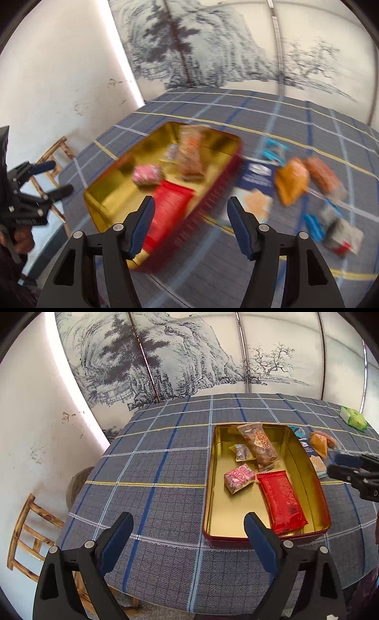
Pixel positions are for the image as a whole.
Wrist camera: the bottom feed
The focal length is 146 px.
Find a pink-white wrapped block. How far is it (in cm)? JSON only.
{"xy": [238, 478], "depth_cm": 22.1}
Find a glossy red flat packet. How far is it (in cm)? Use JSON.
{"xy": [282, 499], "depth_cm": 18.8}
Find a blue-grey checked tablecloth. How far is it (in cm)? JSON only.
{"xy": [147, 459], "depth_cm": 34.9}
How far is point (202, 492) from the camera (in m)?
0.250
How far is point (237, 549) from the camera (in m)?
0.173
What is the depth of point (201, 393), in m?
0.684
